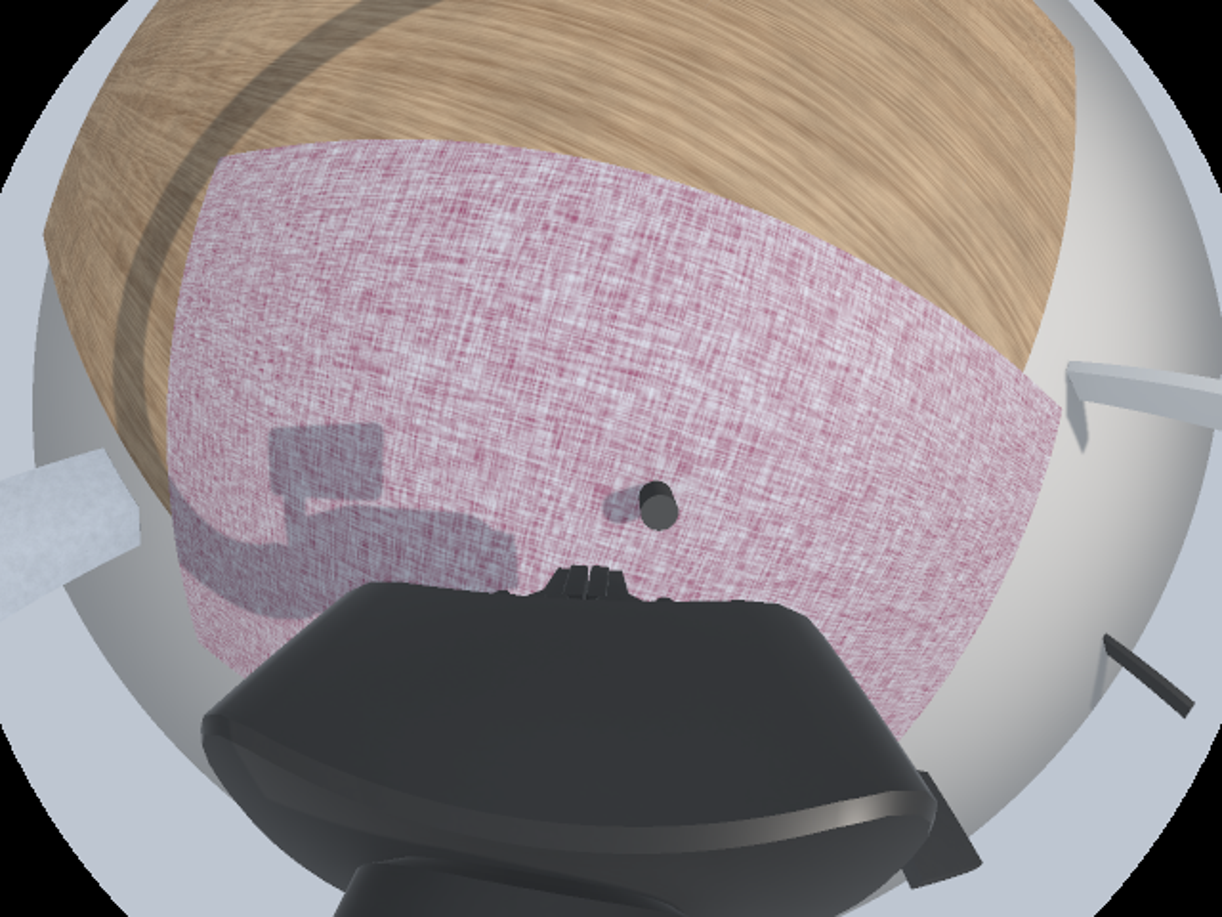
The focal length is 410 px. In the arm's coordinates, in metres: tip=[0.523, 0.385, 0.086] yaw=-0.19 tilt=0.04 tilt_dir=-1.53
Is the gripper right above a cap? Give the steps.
Cap: pixel (657, 505)
Spot straight below the gripper: (600, 512)
Gap right in the image ≈ 0.025 m
Gap up in the image ≈ 0.012 m
Image right, in the arm's axes = (cos(yaw), sin(yaw)) = (cos(-0.19), sin(-0.19)) = (0.982, -0.189)
Image up, in the arm's axes = (-sin(yaw), cos(yaw)) = (0.189, 0.982)
Move = gap right × image right + gap up × image up = 0.025 × (0.982, -0.189) + 0.012 × (0.189, 0.982) = (0.027, 0.007) m
New position = tip + move = (0.523, 0.385) + (0.027, 0.007) = (0.550, 0.392) m
Distance to move = √(0.027² + 0.007²) = 0.028 m
Lined up (within 0.02 m)? 0.028 ≥ 0.02, so no
